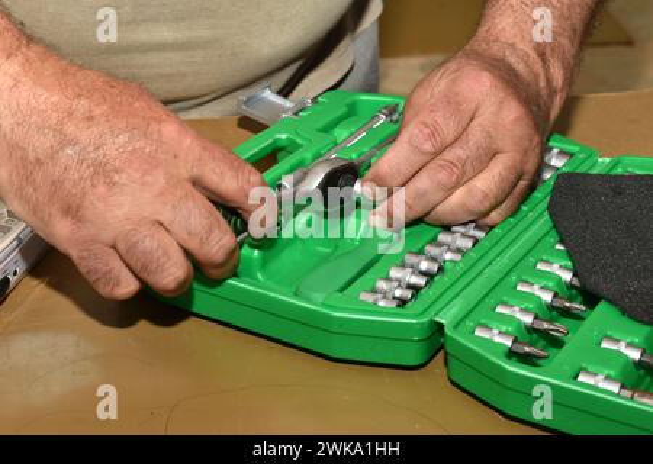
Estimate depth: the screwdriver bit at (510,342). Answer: Close to 0.761 meters.
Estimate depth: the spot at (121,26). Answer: Close to 0.975 meters.
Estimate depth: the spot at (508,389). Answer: Close to 0.751 meters.
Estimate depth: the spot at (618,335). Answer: Close to 0.767 meters.
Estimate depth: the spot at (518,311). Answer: Close to 0.782 meters.
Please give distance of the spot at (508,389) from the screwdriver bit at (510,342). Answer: Roughly 0.024 meters.
